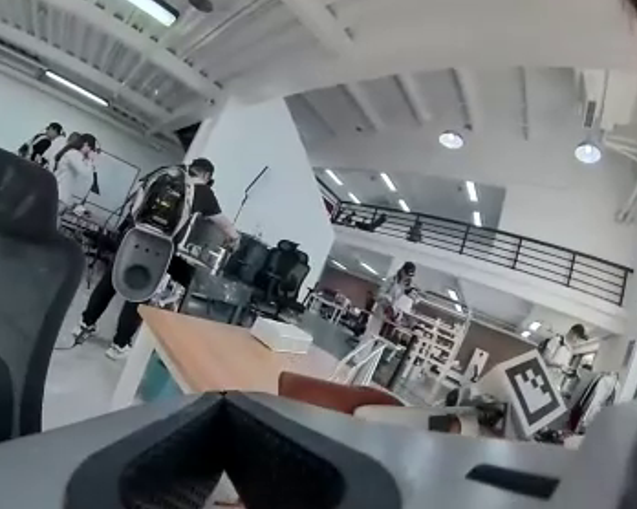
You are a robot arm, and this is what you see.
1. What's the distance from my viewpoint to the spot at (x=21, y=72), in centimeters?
approx. 239.0 centimeters
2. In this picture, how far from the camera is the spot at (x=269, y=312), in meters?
approx. 3.691 meters
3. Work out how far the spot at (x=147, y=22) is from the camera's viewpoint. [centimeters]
approx. 207.9 centimeters
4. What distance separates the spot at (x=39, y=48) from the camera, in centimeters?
approx. 216.9 centimeters
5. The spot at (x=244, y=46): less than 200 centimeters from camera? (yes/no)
no
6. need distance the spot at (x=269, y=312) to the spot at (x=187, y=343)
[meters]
approx. 3.046 meters
